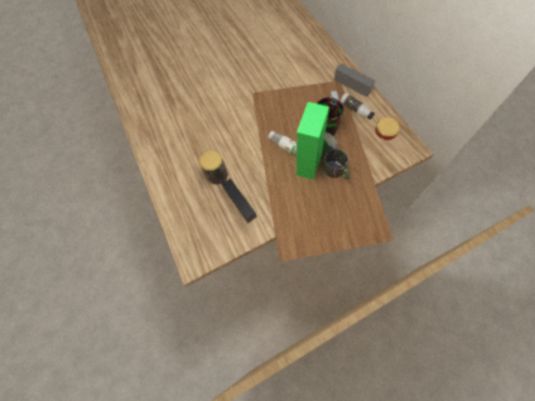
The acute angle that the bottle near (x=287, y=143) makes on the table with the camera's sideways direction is 37°.
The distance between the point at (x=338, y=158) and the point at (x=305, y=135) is 26.5 cm.
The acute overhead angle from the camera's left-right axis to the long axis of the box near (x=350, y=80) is 38°.
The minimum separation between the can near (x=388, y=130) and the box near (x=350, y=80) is 13.3 cm.
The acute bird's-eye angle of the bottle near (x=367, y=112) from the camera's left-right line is 44°.
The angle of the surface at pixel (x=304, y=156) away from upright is 0°.
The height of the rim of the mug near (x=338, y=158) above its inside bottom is 6.9 cm.
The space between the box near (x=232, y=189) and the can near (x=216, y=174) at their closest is 2.1 cm.
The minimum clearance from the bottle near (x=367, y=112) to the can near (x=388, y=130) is 3.1 cm.
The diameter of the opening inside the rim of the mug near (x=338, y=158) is 7.4 cm.
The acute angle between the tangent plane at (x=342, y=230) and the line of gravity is 90°.
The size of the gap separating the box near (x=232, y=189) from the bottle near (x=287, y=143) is 20.9 cm.
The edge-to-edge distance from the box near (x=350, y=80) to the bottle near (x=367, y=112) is 5.3 cm.
